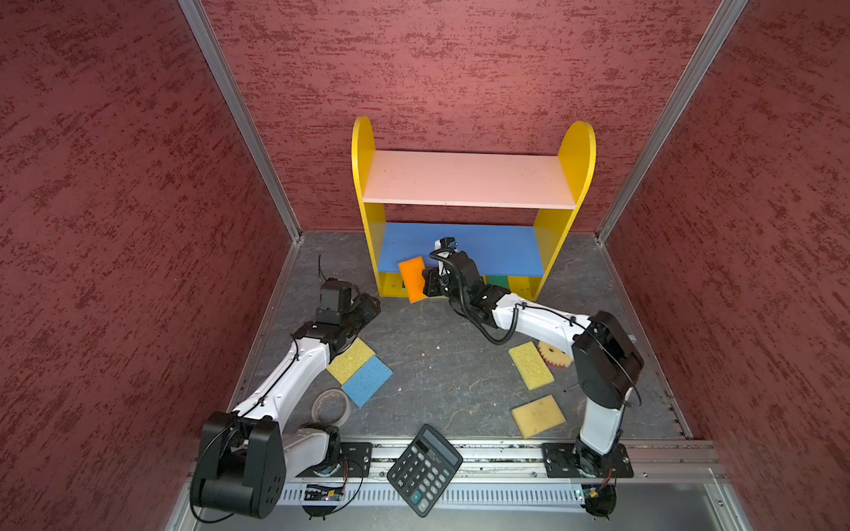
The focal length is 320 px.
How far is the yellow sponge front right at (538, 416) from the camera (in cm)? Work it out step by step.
True size ≈ 11.7 cm
Edge pixels: (517, 424), (559, 408)
Size in pixels = √((559 - 517)² + (424 - 408)²) = 45 px
Depth = focal length · true size / size in pixels = 320 · 11.7 / 45 = 83.2 cm
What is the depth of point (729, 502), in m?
0.719
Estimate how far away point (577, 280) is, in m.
1.107
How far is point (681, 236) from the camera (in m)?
0.885
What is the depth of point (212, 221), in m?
0.811
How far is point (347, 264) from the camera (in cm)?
114.2
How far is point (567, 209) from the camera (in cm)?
76.3
